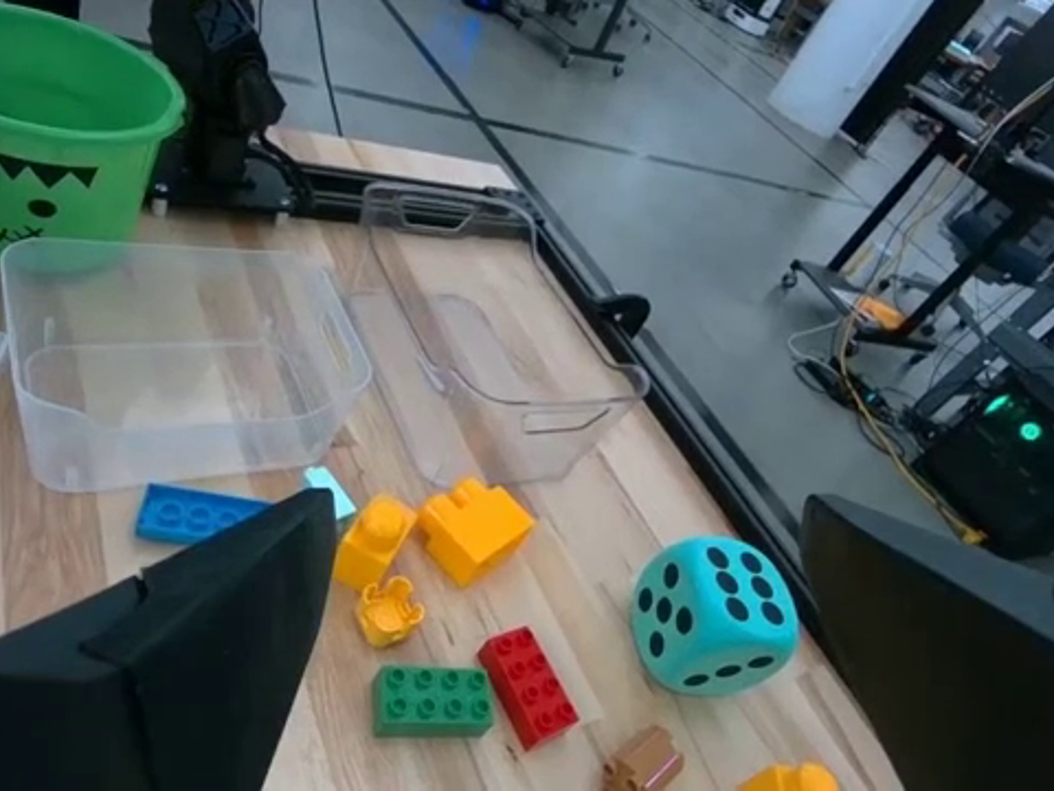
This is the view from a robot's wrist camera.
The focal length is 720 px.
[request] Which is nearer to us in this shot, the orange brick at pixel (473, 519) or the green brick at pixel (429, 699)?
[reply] green brick
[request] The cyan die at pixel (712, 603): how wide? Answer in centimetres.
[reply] 10.9
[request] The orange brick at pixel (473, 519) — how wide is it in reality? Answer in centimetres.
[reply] 7.0
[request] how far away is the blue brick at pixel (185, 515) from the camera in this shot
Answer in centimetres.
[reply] 41.9
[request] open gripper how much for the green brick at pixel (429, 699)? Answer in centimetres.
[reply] 3.4
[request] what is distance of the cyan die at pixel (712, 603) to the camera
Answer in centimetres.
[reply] 45.2
